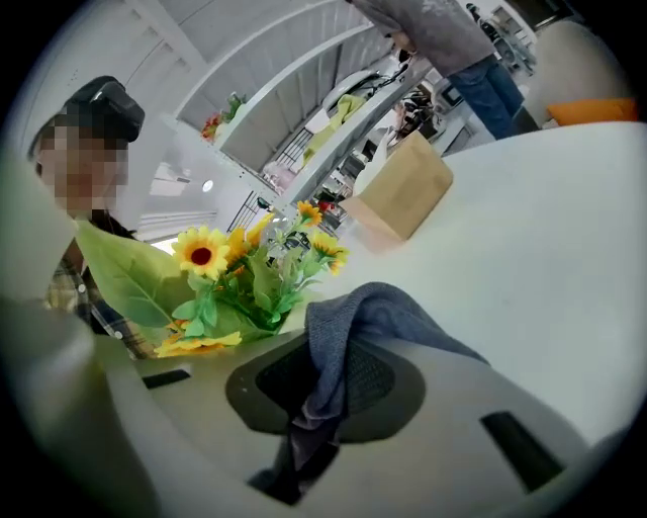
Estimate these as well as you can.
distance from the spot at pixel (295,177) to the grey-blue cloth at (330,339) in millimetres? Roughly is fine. 633 mm
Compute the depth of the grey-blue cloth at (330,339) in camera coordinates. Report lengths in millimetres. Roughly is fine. 81 mm
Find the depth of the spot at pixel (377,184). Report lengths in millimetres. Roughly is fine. 157 mm
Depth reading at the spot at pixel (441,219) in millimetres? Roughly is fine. 151 mm
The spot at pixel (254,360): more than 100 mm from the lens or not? Nope
